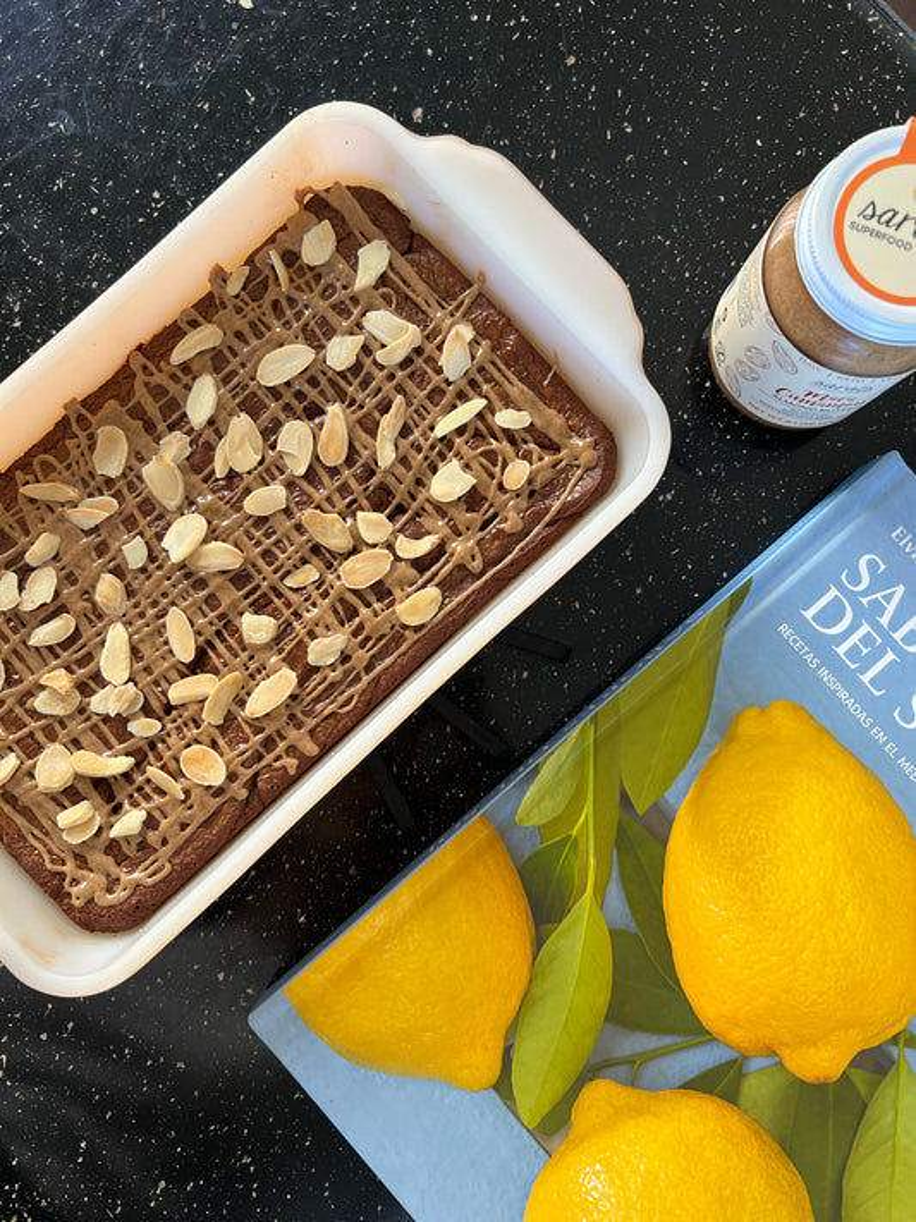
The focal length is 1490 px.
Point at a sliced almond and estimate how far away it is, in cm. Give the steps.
Pixel: (390, 433)
Opposite edges: (380, 468), (401, 396)
Size in the image = √((401 - 380)² + (468 - 396)²) = 75 px
Physical size ≈ 2.1 cm
Distance from the camera = focal length · physical size / size in the image = 1490 · 2.1 / 75 = 41.7 cm
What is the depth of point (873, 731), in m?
0.432
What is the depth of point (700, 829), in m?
0.426
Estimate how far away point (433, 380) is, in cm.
42.2
